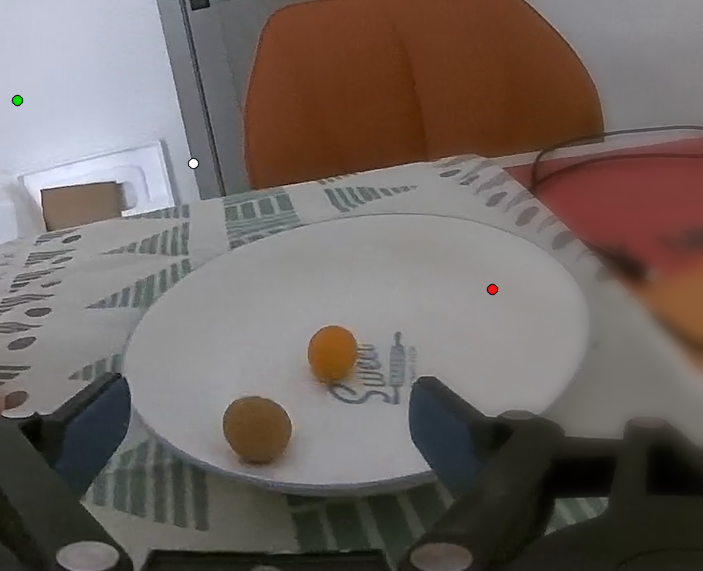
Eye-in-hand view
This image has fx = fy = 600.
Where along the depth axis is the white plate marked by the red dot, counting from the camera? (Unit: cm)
Maybe 30.3 centimeters.
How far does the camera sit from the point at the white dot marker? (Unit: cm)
172.0 centimeters from the camera.
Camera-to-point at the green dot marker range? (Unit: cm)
152.3 centimeters from the camera.
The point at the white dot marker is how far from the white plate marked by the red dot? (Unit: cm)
Estimated: 155.9 centimeters.
